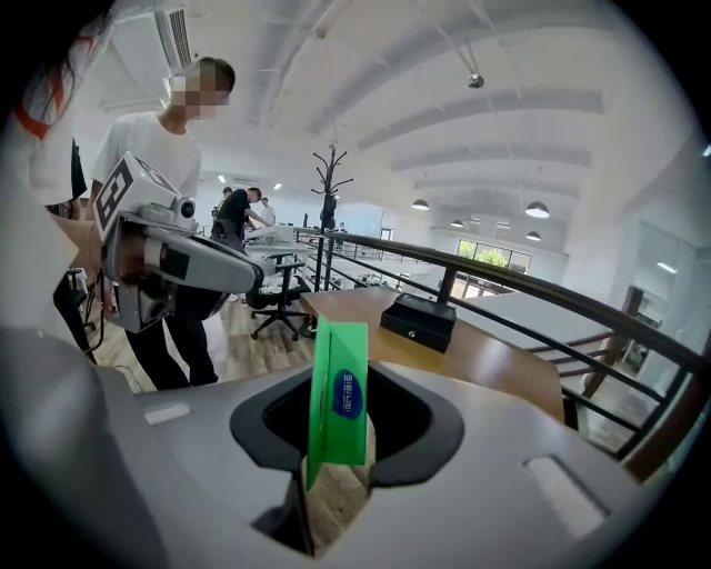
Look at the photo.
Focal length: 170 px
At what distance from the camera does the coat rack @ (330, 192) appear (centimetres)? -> It's 133.7 cm away.
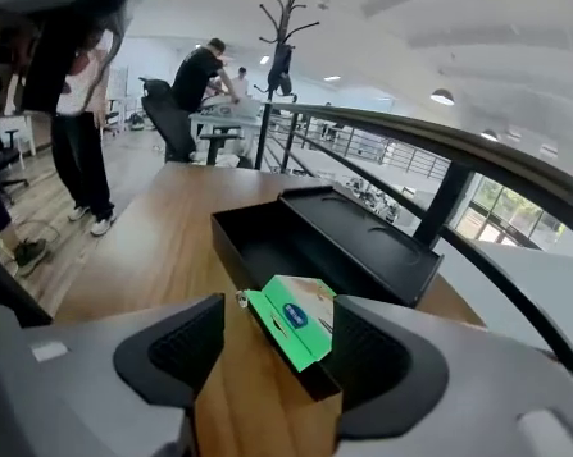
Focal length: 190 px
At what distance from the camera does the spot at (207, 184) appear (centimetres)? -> It's 45.3 cm away.
